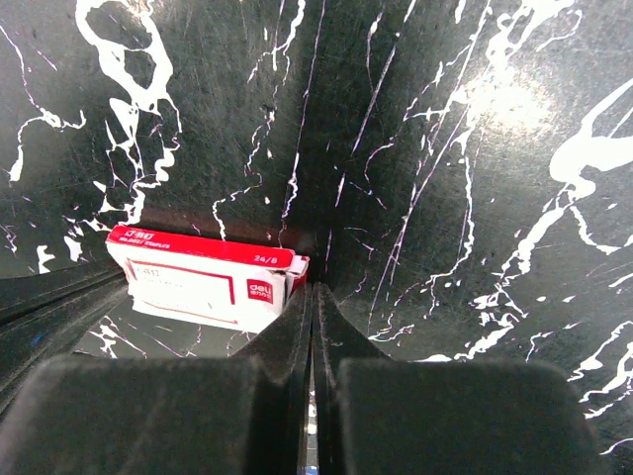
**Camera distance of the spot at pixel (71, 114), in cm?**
12.1 centimeters

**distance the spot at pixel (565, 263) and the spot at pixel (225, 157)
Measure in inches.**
4.4 inches

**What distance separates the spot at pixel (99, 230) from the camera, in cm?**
15.3 centimeters

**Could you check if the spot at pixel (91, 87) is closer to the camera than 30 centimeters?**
yes

